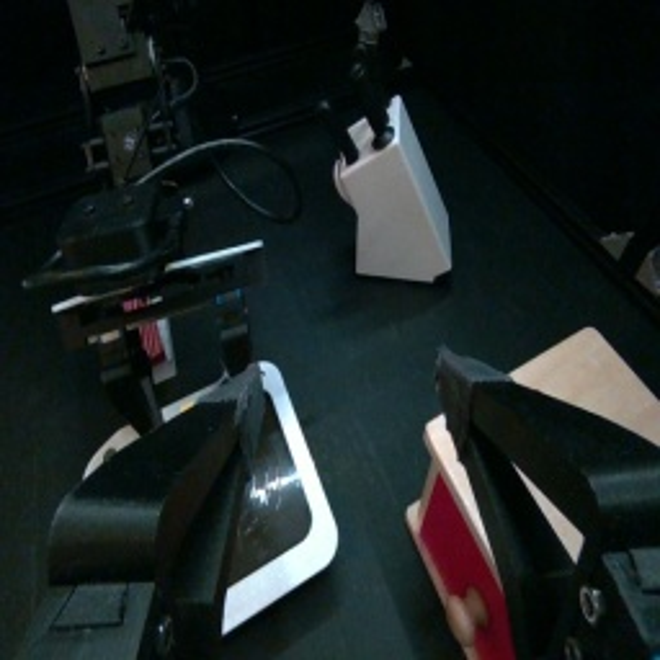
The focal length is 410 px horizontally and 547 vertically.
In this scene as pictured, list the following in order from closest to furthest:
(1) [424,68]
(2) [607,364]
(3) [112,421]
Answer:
1. (2) [607,364]
2. (3) [112,421]
3. (1) [424,68]

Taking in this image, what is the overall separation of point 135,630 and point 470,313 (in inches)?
17.63

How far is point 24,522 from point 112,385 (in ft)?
0.520

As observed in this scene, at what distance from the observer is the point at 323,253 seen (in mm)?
530

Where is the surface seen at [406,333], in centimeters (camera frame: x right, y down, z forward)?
(8.3, 0.5, 45.5)

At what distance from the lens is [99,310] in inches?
10.95

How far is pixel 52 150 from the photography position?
0.677m

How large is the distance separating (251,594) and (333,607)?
64mm

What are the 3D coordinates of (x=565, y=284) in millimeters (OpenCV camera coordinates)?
(282, -39, 485)

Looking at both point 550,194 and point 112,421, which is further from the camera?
point 550,194

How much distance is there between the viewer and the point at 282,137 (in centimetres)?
68.4

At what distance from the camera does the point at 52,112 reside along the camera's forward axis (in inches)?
28.02

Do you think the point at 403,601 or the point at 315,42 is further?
the point at 315,42

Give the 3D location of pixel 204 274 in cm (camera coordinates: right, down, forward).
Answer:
(-8.8, -2.8, 28.0)

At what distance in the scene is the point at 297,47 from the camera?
31.79 inches

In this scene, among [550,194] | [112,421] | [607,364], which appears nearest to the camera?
[607,364]

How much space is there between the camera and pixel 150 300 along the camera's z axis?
0.920 feet

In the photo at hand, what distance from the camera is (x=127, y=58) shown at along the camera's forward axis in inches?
13.37

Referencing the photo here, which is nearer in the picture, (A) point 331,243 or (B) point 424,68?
(A) point 331,243

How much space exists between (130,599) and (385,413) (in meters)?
0.347

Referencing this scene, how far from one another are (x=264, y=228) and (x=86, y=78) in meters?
0.258

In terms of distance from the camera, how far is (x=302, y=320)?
47.0 centimetres

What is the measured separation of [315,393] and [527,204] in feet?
1.220
